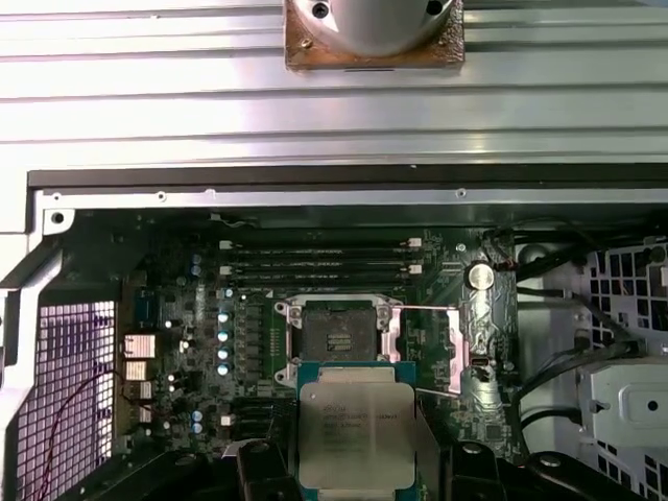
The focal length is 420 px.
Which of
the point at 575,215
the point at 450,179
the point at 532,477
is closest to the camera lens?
the point at 532,477

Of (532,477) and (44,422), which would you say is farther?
(44,422)

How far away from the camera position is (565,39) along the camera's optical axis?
0.364 metres

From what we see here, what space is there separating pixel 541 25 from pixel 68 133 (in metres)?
0.433

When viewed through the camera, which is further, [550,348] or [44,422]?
[550,348]

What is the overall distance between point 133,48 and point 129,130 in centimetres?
7.6

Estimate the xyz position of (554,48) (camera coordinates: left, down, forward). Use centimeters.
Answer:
(-19.8, -18.3, 36.3)

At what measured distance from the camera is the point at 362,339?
12.88 inches

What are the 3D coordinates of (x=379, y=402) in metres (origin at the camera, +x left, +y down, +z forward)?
(-0.018, 0.054, 0.152)

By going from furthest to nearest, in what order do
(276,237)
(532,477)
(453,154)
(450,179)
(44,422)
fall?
(453,154) → (276,237) → (44,422) → (450,179) → (532,477)

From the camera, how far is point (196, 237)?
34.0cm

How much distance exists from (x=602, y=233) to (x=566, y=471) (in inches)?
10.97

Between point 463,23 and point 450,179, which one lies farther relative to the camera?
point 463,23

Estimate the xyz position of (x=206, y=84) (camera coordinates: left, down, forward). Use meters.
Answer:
(0.113, -0.153, 0.369)

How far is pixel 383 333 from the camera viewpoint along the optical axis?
0.324m

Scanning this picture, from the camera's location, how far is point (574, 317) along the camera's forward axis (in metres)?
0.342

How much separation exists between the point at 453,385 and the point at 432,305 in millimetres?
70

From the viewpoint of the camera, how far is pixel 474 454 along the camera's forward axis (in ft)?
0.350

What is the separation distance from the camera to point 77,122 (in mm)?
367

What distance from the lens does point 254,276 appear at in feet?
1.100

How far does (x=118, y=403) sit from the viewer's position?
0.987 ft

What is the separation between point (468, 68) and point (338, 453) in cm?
34.2
